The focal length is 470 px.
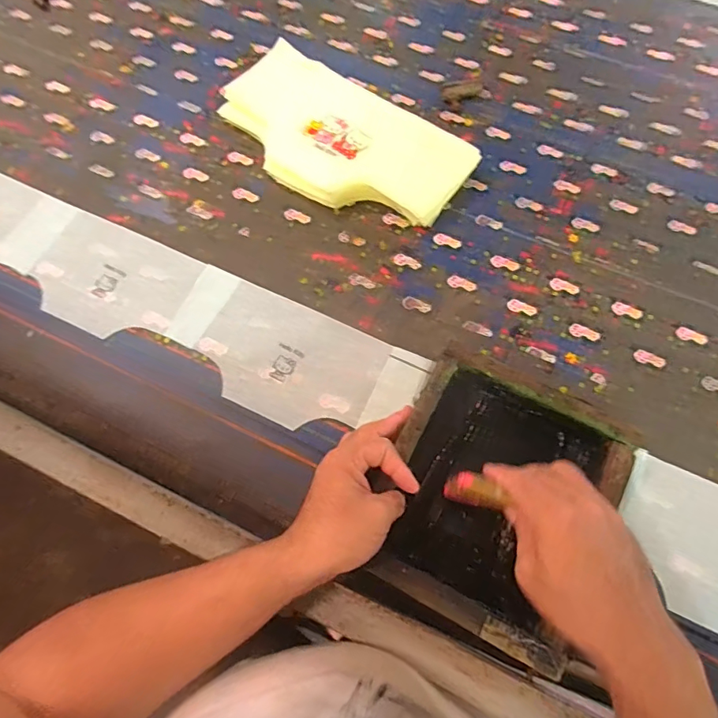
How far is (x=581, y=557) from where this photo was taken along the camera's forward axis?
0.317m

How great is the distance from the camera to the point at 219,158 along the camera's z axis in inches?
25.62

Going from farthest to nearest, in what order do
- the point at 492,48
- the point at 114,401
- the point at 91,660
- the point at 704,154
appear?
the point at 492,48 > the point at 704,154 > the point at 114,401 > the point at 91,660

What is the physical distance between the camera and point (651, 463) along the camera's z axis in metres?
0.491

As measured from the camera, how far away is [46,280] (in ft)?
1.879

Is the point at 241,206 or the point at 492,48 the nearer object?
the point at 241,206

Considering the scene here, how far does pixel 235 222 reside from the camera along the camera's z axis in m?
0.610

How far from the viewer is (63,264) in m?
0.579

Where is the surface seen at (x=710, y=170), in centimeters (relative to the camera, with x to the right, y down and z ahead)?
(49.0, -26.3, 66.0)

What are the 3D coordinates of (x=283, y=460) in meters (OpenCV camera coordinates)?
(-0.082, 0.110, 0.515)

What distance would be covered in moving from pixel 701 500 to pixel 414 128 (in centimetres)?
54.6

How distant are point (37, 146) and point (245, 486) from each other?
1.838ft

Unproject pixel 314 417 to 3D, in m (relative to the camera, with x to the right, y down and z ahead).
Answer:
(-0.048, 0.064, 0.512)

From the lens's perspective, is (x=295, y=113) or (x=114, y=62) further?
(x=114, y=62)

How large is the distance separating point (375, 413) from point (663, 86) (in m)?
0.691

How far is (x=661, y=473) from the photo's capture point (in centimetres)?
48.7

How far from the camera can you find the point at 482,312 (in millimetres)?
563

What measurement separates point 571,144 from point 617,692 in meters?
0.652

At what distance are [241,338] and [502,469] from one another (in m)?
0.315

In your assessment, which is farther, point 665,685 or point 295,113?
point 295,113

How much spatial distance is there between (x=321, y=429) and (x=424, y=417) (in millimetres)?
112

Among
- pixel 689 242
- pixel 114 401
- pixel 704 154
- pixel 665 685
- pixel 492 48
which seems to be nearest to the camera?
pixel 665 685

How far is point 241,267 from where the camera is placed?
58.3cm
